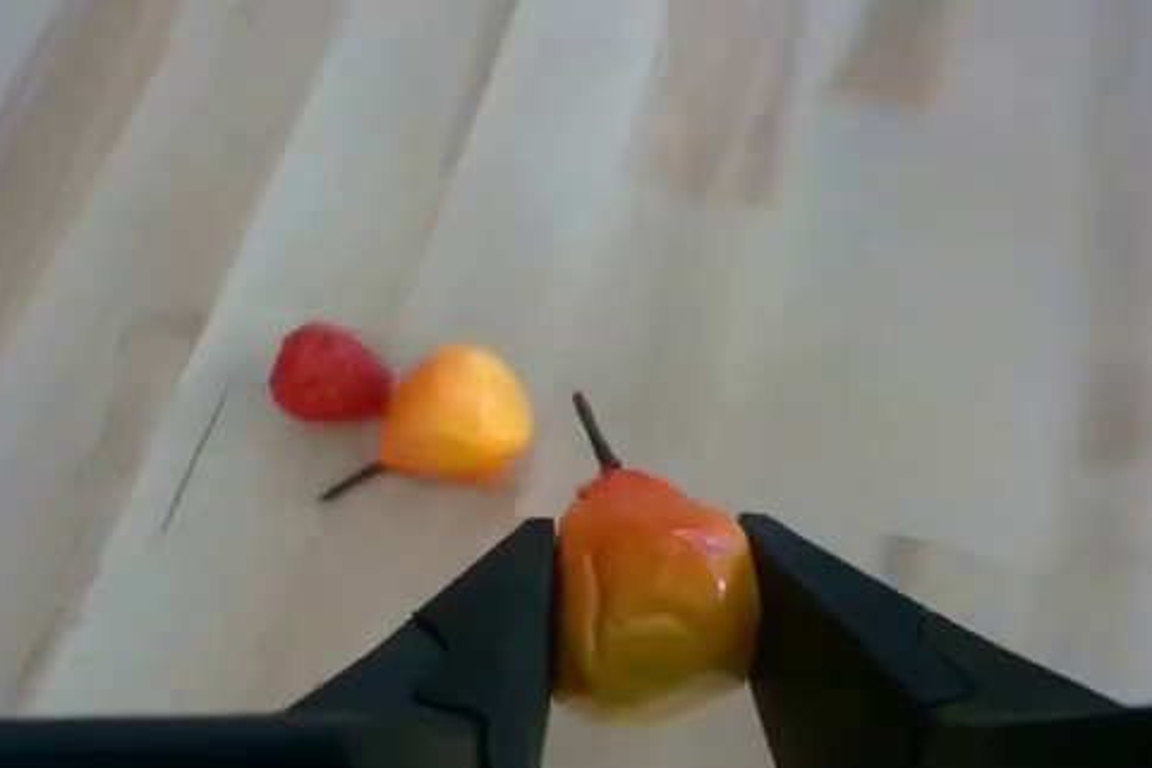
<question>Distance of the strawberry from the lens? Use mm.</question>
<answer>approx. 175 mm</answer>
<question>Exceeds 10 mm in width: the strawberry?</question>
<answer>yes</answer>
